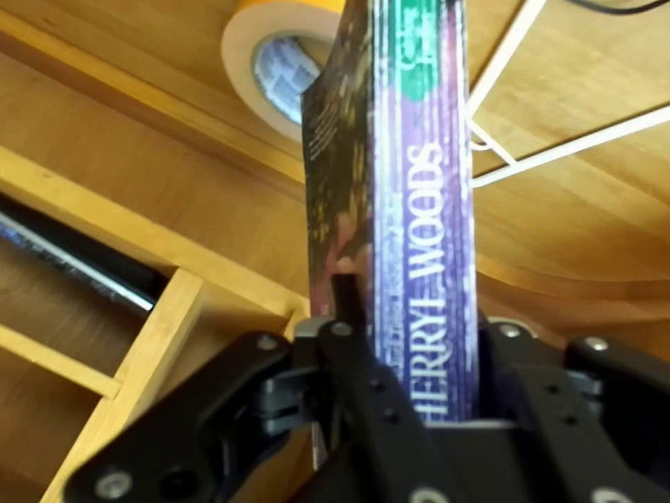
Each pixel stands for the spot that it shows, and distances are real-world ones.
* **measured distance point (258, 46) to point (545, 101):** 16.4 centimeters
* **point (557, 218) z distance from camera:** 38.7 centimeters
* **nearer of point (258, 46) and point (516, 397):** Point (516, 397)
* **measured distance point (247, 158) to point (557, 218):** 25.3 centimeters
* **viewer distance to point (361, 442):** 8.3 centimeters
